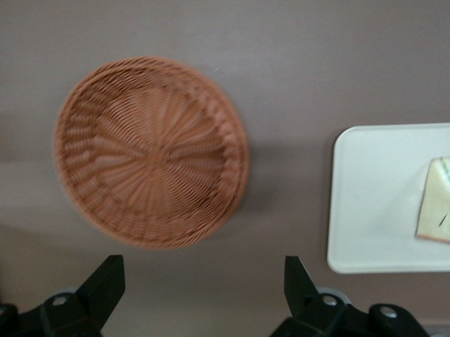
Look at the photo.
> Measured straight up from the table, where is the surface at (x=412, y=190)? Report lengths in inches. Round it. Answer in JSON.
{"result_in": 0}
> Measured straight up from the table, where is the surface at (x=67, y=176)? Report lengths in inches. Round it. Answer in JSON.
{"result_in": 2}
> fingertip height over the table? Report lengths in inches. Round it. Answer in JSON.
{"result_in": 12}
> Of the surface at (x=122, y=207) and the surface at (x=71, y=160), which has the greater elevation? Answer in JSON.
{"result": "surface at (x=71, y=160)"}
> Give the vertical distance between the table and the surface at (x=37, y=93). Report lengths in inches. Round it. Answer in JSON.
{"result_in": 0}
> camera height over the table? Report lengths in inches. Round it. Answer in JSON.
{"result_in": 18}
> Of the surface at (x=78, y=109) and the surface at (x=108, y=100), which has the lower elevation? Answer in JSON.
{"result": "surface at (x=108, y=100)"}
